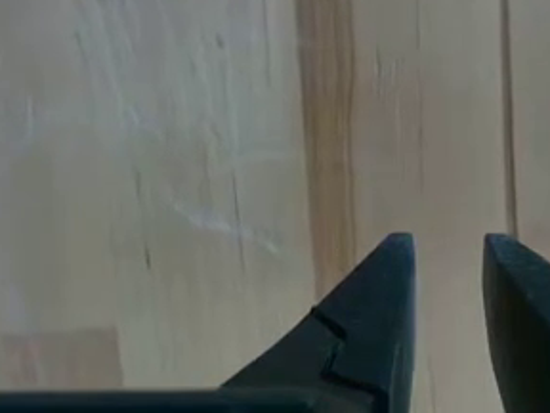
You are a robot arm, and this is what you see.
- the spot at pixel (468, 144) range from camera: 12.9 cm
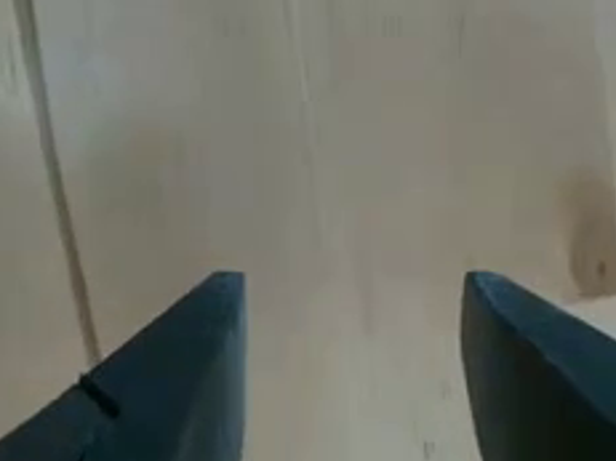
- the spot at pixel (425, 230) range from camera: 13.7 cm
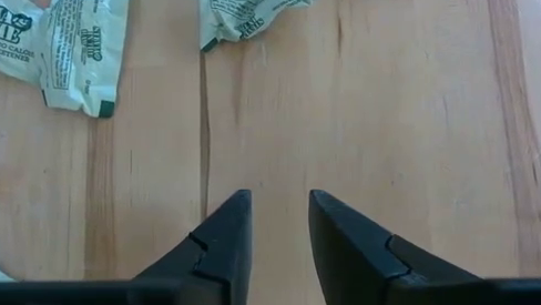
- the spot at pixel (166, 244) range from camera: 13.2 cm
